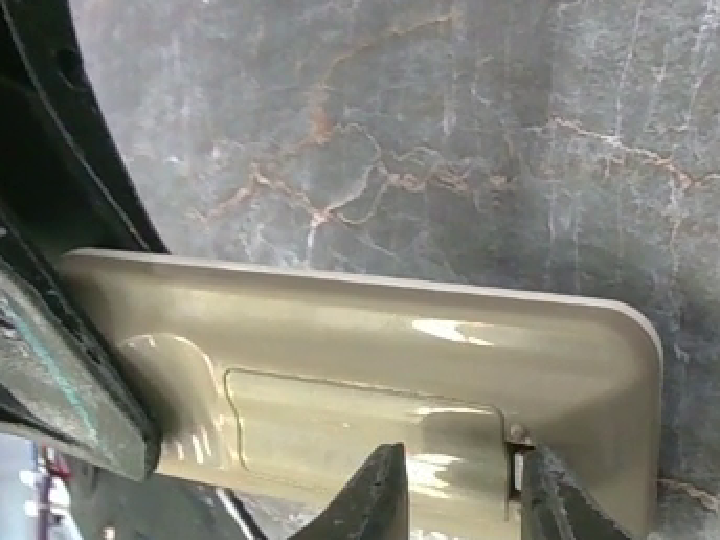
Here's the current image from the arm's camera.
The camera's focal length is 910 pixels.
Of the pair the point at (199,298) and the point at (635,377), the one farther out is the point at (199,298).
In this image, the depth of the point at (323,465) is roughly 0.166 meters.
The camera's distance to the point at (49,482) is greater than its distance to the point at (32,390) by 0.356 meters.
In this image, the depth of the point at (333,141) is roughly 0.267 meters.
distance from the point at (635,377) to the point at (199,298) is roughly 0.081 meters
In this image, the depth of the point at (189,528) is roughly 0.357 meters.
